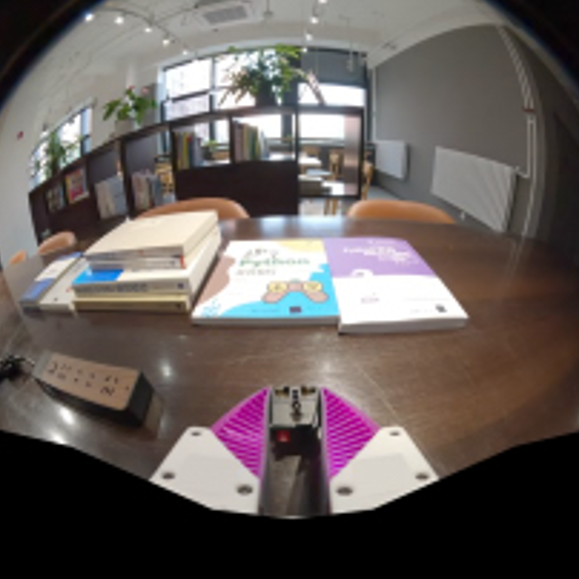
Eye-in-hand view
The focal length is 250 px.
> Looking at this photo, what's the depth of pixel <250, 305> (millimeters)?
Maybe 342 millimeters.
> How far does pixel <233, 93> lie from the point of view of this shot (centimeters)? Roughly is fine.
Somewhere near 123 centimeters.
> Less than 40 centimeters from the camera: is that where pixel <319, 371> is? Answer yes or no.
Yes.
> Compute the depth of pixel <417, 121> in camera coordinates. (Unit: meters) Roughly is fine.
Looks like 3.00 meters.
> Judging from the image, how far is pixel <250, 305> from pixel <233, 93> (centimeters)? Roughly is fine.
Around 161 centimeters, point to point.
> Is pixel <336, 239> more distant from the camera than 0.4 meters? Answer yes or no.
Yes.
